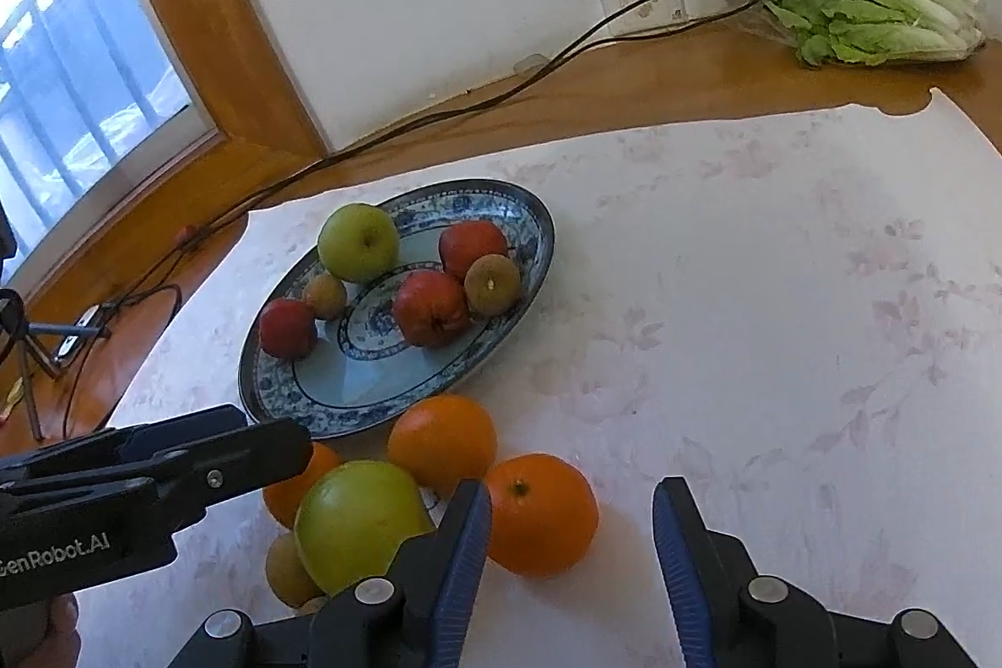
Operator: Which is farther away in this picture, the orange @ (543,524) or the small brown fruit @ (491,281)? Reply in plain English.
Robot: The small brown fruit, I'd say.
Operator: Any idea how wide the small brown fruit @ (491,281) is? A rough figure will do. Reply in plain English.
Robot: roughly 0.02 meters
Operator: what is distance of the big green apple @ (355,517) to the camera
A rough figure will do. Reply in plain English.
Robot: 0.13 meters, roughly.
